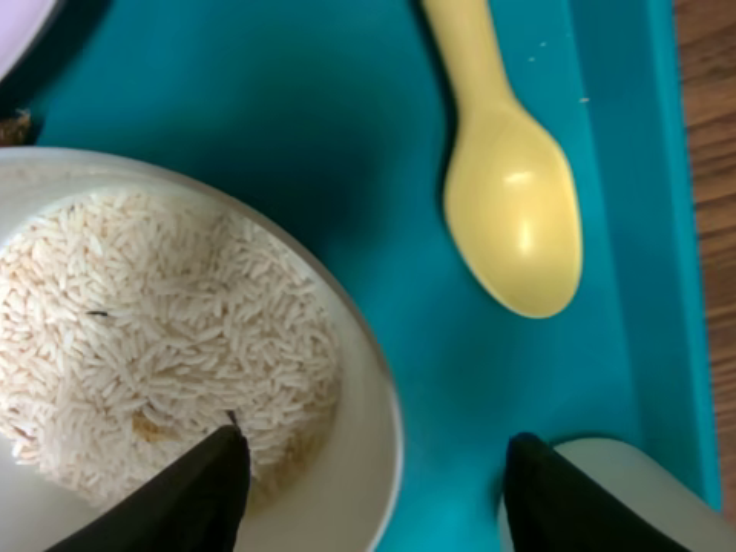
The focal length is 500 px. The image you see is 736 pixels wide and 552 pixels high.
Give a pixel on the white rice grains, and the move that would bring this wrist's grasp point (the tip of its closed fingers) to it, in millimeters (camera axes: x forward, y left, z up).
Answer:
[149, 353], offset (29, 55, 15)

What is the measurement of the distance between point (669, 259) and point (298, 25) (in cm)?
11.1

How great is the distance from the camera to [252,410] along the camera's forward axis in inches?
5.16

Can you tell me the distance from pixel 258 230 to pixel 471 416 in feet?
0.29

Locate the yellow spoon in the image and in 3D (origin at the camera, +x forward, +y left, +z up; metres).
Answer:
(509, 200), at (0.122, -0.035, 0.019)

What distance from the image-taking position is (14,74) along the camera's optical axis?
11.7cm

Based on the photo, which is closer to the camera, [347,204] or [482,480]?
[347,204]

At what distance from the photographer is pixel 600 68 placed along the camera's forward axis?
0.392 ft

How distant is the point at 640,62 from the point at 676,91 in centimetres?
1.1

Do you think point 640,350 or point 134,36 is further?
point 640,350

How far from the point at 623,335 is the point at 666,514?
0.162 feet

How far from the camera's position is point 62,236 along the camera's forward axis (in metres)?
0.12

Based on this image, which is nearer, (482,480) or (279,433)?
(279,433)

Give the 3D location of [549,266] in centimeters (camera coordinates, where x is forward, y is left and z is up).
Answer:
(12.8, -4.7, 0.3)

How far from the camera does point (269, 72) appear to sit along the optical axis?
0.12 metres

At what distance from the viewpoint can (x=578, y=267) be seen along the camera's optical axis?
0.13m

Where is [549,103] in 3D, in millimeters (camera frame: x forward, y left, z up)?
(125, -46, 44)

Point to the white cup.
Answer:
(640, 499)

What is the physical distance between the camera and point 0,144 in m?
0.11

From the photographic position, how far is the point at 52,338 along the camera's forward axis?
12.3cm

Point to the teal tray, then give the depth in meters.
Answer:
[270, 92], 0.121 meters
